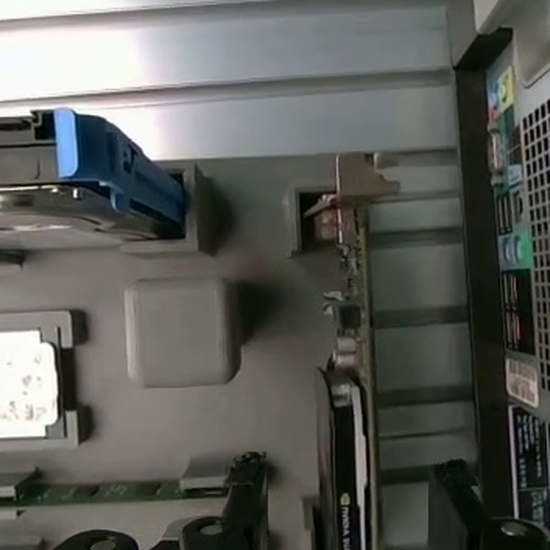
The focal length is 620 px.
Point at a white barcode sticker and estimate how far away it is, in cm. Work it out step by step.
Position in the image: (522, 376)
Opposite edges: (522, 362), (522, 401)
Apparent size = 401 − 362 = 39 px
True size ≈ 1.8 cm
Depth = focal length × true size ÷ apparent size = 620 × 1.8 ÷ 39 = 28.6 cm
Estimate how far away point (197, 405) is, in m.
0.304
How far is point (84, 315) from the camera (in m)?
0.300
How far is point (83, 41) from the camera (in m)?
0.305
